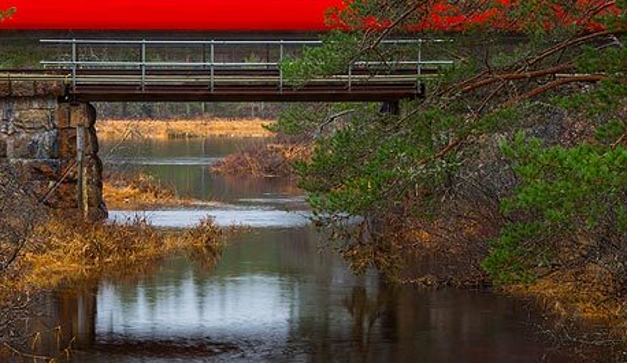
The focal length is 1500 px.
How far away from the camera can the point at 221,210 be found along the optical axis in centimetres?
3417

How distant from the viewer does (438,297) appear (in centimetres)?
1977

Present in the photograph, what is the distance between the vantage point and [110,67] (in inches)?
1005

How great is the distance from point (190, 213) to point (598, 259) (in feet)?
53.4

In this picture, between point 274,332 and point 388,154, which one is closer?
point 388,154

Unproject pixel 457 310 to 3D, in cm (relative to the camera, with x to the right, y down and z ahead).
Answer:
(178, 159, 1856)

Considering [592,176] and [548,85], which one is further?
[548,85]

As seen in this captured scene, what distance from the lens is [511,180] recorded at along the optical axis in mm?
21219

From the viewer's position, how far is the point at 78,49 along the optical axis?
2807cm

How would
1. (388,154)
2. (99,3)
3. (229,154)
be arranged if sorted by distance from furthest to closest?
(229,154), (99,3), (388,154)

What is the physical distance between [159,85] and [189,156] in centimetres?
3168

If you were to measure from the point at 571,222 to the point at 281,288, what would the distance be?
776 cm

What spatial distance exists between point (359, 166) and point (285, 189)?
2755 centimetres

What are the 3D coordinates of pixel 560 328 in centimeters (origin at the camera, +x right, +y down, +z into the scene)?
(271, 161, 1656)

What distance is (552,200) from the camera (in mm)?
10404

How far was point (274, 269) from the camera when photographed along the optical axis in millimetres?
23321

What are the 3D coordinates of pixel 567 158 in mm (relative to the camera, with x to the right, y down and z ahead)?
(1709, -153, 10236)

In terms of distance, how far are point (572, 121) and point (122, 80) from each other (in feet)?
30.4

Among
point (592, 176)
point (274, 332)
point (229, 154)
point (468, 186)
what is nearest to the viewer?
point (592, 176)

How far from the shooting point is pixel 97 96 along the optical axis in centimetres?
2513

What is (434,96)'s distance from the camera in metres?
15.5

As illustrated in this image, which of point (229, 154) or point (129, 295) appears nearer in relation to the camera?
point (129, 295)

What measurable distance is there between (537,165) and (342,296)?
979 centimetres
